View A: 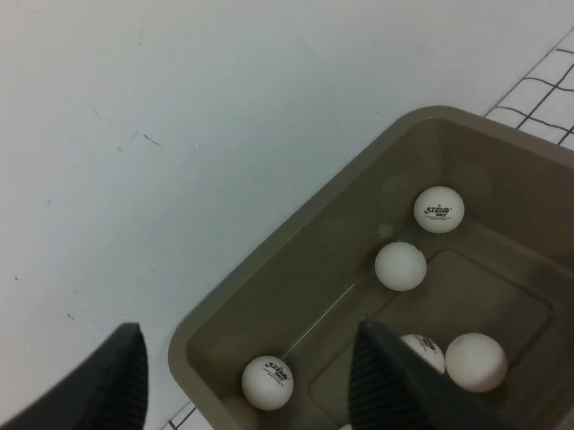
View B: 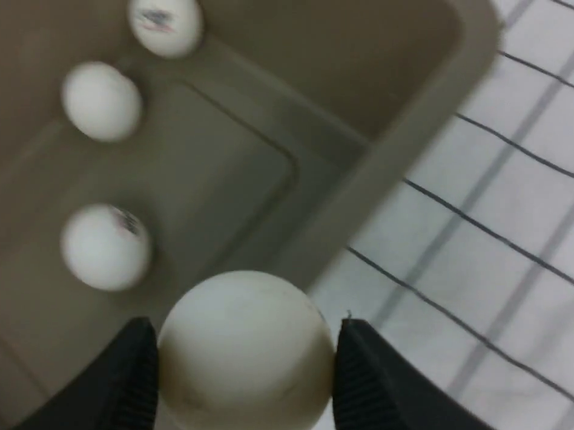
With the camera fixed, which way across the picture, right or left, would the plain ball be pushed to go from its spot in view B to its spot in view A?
right
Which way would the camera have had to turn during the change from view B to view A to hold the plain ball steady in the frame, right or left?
right
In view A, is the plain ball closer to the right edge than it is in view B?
yes
